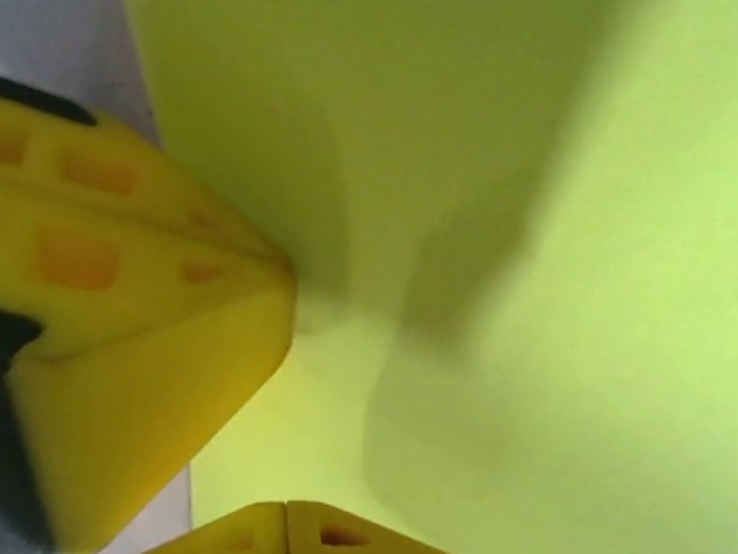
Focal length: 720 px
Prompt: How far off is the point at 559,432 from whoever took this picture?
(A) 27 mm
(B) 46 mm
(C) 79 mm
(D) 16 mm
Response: C

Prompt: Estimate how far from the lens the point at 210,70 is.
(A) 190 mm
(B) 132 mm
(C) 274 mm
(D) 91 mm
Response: D

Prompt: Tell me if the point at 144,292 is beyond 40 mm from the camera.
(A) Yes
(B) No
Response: A

